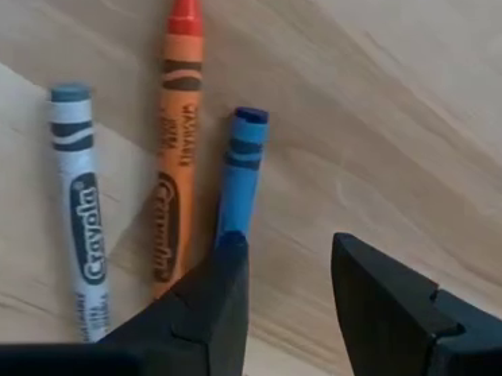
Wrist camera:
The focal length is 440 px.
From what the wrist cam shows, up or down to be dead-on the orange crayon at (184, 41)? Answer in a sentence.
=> For the jaws to point directly at the orange crayon at (184, 41), the camera frame direction is up.
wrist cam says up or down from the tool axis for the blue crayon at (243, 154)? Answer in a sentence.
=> In the wrist camera image, pointing straight at the blue crayon at (243, 154) requires the gripper to move up.
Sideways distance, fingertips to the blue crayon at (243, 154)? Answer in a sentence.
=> To line the gripper up with the blue crayon at (243, 154), it needs to move 1.3 cm to the left.
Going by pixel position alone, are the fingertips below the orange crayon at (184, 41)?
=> Yes.
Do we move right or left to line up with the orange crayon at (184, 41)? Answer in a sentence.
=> To bring the tool in line with the orange crayon at (184, 41), nudge it left.
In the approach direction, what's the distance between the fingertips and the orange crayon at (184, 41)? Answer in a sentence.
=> The axial distance from the jaws to the orange crayon at (184, 41) is 0.5 cm.
